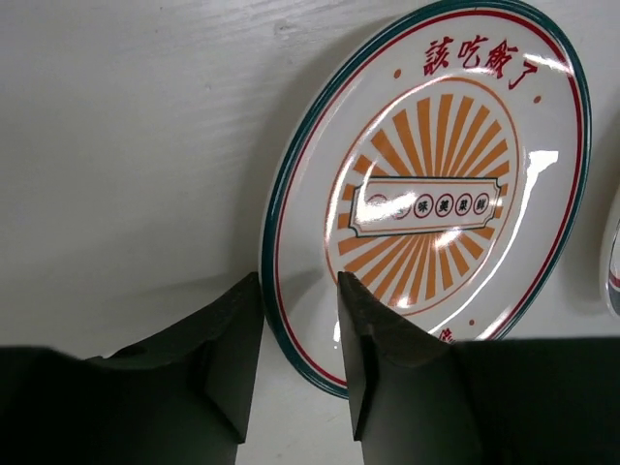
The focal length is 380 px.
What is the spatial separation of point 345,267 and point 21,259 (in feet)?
0.357

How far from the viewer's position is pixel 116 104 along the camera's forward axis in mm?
105

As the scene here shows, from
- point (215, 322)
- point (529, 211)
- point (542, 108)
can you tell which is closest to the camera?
point (215, 322)

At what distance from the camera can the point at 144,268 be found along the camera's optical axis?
0.125 m

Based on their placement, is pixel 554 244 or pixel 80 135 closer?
pixel 80 135

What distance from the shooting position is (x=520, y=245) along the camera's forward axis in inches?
8.09

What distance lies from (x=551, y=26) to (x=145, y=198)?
6.57 inches

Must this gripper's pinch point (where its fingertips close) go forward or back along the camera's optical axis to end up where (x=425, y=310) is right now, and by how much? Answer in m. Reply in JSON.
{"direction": "forward", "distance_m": 0.041}

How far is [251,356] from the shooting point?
4.88 inches

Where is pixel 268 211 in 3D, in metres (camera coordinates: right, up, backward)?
(-0.015, 0.009, -0.131)

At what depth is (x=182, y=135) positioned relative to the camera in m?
0.115

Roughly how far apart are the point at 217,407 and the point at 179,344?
0.054ft

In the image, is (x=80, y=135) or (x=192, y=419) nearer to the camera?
(x=192, y=419)

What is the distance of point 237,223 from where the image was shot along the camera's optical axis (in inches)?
5.20

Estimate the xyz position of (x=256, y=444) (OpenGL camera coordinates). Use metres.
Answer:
(-0.027, -0.098, -0.178)

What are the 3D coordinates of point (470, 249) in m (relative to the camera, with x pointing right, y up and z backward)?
(0.079, -0.006, -0.189)

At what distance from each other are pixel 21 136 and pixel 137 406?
8.6cm

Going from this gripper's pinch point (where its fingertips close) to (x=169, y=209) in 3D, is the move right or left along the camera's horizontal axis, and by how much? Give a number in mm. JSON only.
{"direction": "left", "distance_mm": 40}

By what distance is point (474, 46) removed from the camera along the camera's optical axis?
14.0cm

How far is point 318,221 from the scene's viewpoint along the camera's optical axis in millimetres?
142

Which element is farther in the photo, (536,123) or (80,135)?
(536,123)

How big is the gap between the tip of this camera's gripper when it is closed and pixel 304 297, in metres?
0.009

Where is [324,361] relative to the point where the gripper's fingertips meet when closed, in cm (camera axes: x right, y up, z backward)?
(1.1, -3.9, -1.9)

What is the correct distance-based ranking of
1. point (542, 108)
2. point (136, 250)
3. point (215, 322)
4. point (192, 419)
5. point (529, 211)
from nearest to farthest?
point (192, 419) < point (215, 322) < point (136, 250) < point (542, 108) < point (529, 211)

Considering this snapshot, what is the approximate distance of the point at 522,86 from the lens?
0.160 m

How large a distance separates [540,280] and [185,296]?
0.651 ft

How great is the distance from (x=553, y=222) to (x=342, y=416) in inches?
6.17
